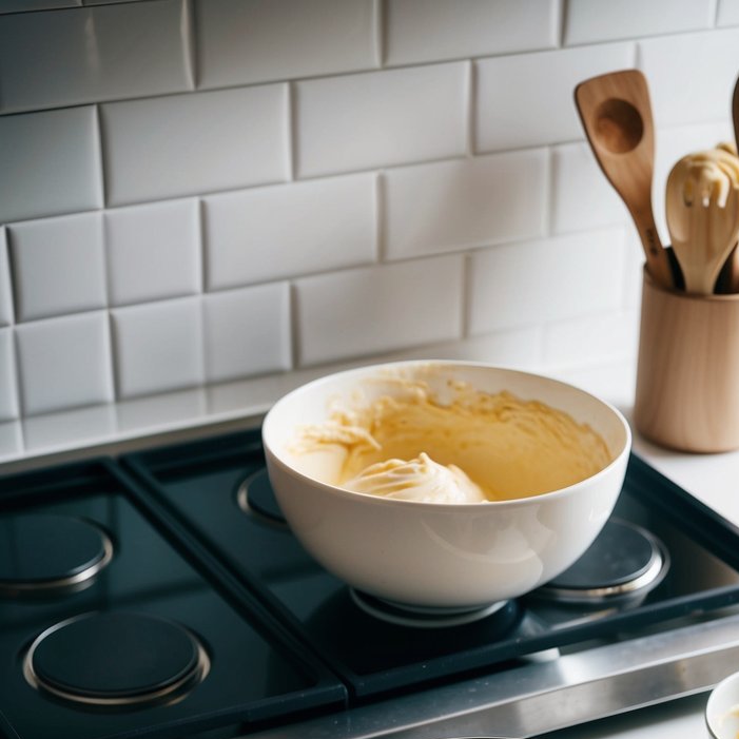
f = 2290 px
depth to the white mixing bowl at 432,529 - 5.0 feet.
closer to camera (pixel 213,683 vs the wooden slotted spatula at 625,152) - Pixel 213,683.
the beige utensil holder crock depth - 6.2 feet.
